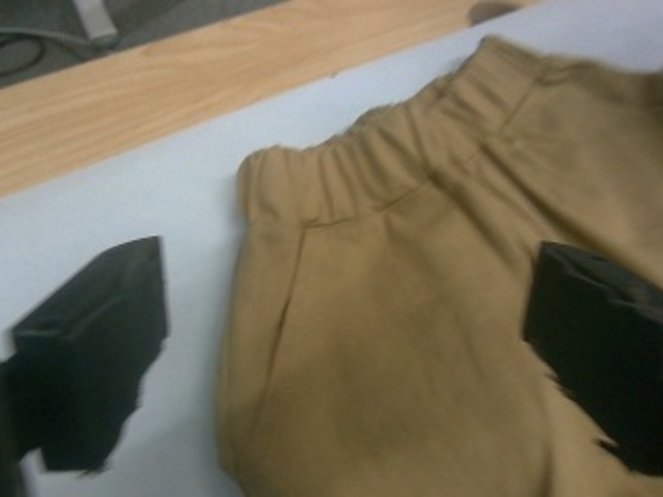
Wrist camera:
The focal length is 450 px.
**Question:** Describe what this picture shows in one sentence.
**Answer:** A brown garment with a gathered elastic waistband lies on a pale surface, with a dark gripper jaw on each side of the view.

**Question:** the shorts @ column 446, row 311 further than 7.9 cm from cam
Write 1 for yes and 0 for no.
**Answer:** 1

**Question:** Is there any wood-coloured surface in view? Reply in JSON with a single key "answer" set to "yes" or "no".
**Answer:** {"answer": "yes"}

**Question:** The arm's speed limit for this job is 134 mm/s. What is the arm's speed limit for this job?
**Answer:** The arm's speed limit is 134 mm/s.

